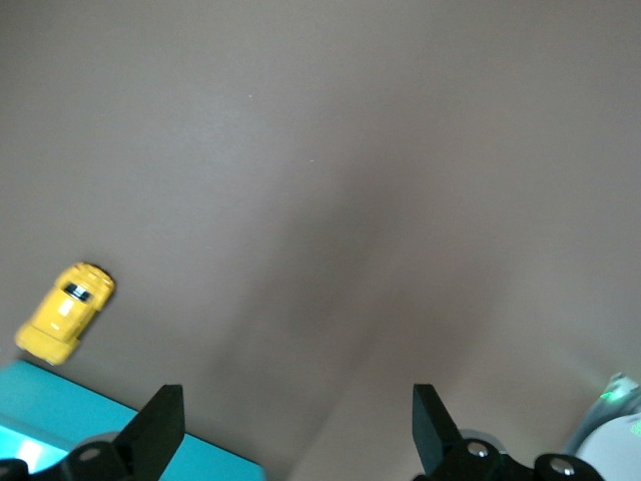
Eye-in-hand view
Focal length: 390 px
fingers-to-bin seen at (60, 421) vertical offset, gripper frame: down by 114 millimetres
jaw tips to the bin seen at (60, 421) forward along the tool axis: 176 millimetres
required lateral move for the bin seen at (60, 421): left
